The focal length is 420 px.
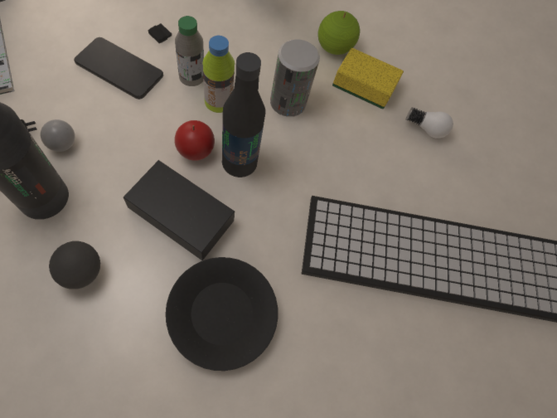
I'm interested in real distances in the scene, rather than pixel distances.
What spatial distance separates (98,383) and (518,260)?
63.9 cm

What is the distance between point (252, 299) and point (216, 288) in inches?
2.15

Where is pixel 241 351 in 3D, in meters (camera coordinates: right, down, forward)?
(-0.051, 0.194, 0.574)

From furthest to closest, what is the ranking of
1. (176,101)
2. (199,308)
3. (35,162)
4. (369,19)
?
(369,19) → (176,101) → (199,308) → (35,162)

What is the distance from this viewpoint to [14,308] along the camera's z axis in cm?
56.6

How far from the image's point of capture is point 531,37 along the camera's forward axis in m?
0.92

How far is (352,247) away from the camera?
65.4 centimetres

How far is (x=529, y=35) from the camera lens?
0.93 meters

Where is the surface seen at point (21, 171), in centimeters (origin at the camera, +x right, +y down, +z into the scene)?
(-32.5, -4.8, 51.1)

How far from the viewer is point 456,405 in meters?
0.60

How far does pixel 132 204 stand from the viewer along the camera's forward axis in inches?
24.26

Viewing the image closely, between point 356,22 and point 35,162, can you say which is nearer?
point 35,162

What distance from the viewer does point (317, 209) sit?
2.210 ft

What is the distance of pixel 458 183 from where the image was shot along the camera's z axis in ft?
2.46

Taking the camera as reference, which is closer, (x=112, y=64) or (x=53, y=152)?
(x=53, y=152)

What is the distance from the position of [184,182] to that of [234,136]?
11.1 centimetres

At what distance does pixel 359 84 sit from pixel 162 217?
424 millimetres

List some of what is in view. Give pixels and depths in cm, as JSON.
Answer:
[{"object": "keyboard", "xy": [447, 261], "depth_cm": 66.5}, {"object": "plug", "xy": [159, 33], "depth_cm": 79.4}, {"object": "phone", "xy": [118, 67], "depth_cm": 75.1}, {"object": "plate", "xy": [221, 313], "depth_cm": 59.9}]
